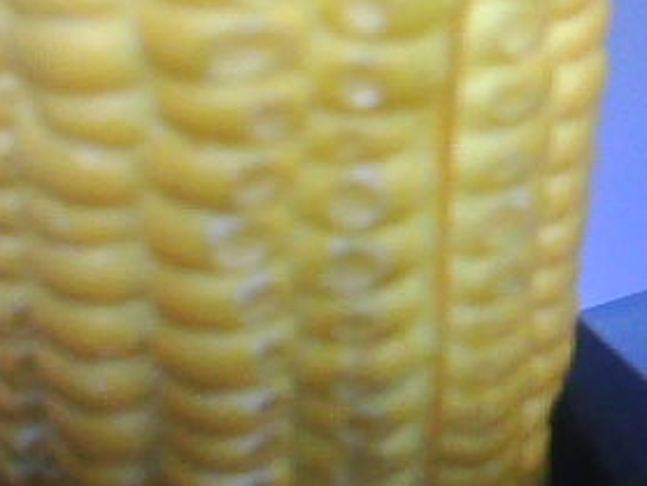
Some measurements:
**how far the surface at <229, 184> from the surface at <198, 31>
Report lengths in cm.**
Approximately 1 cm

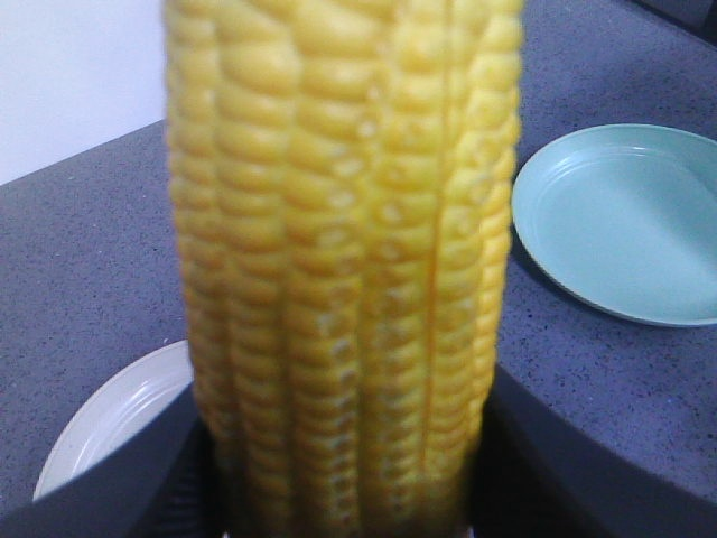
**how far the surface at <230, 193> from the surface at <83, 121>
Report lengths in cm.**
Approximately 58 cm

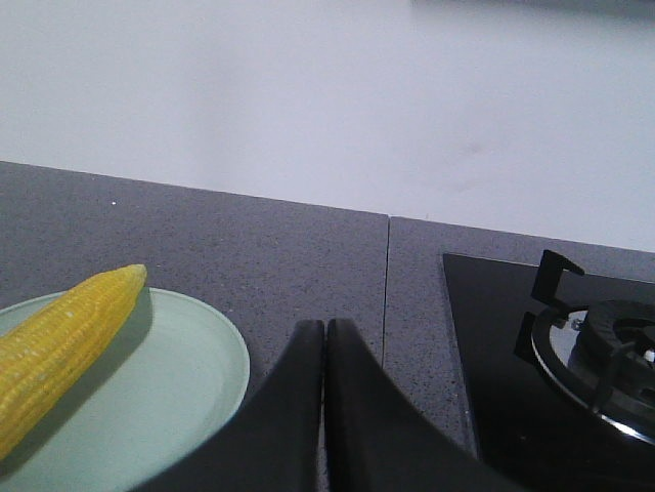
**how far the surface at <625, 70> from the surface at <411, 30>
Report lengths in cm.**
Approximately 23 cm

